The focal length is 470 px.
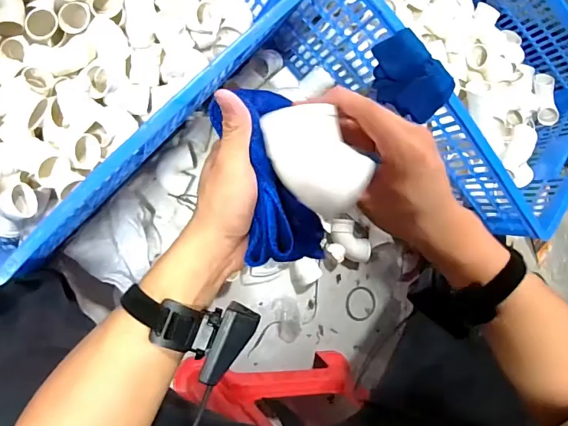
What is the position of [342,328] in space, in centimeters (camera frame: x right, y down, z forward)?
(14.4, 27.8, 111.5)

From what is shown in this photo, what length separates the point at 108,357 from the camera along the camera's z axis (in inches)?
12.60

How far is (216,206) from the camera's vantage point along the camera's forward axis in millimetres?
339

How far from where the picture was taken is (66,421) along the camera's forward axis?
11.74 inches

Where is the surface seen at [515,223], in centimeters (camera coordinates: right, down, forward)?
(47.9, 1.5, 89.2)

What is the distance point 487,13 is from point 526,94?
0.744 ft

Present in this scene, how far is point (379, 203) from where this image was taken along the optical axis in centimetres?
35.0

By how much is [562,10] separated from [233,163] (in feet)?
3.19

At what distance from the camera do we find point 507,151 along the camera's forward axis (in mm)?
890

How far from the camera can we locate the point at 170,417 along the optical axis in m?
0.42

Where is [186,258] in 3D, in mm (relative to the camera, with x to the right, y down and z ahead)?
(-73, 33, 347)

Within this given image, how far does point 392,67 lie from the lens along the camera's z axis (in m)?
0.72

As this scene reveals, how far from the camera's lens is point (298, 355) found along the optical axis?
3.534 feet

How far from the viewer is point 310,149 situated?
33.2 centimetres
